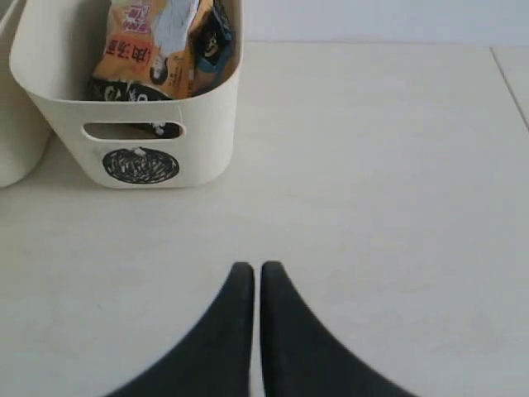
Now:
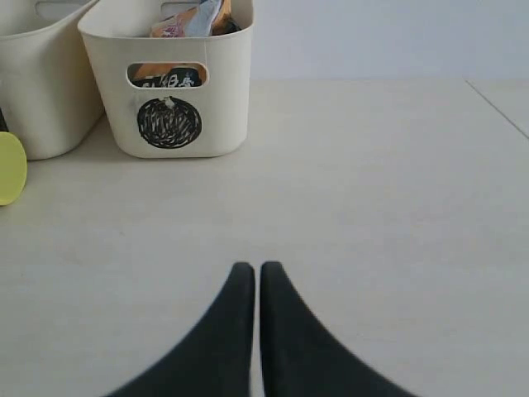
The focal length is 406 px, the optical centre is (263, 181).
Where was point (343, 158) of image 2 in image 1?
[338, 190]
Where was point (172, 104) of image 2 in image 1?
[143, 153]
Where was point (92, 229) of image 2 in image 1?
[64, 301]
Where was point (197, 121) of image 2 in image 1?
[174, 164]
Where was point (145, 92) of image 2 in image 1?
[109, 143]
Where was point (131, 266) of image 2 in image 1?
[109, 358]
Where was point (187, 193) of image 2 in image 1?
[165, 246]
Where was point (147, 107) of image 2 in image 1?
[113, 154]
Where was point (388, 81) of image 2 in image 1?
[400, 51]
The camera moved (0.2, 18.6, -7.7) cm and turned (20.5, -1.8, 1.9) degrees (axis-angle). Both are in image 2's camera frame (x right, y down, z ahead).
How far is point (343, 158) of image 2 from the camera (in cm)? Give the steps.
Same point in image 1: (338, 190)
Lens distortion: small
Without the rotation = (338, 190) rotated by (-20.5, 1.8, -1.9) degrees = (360, 341)
Parallax in y = 341 - 158 = 183 px
Pixels from centre = 341 - 181 = 160 px
Depth = (focal length * move down - pixels from centre * move ahead) / parallax = (406 * 18.6 - 160 * (-7.7)) / 183 = (7551.6 - (-1232)) / 183 = 8783.6 / 183 = 48.0 cm
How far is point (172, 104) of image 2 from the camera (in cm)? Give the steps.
Same point in image 1: (143, 153)
Lens distortion: small
Without the rotation = (143, 153) rotated by (-20.5, 1.8, -1.9) degrees = (154, 305)
Parallax in y = 305 - 104 = 201 px
Pixels from centre = 305 - 181 = 124 px
Depth = (focal length * move down - pixels from centre * move ahead) / parallax = (406 * 18.6 - 124 * (-7.7)) / 201 = (7551.6 - (-954.8)) / 201 = 8506.4 / 201 = 42.3 cm
